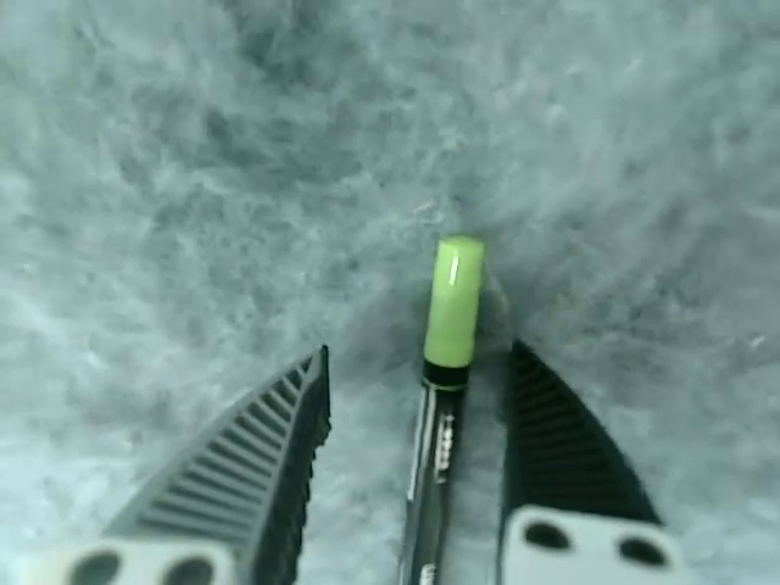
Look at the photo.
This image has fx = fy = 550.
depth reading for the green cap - 117 mm
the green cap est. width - 10 mm
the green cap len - 29 mm
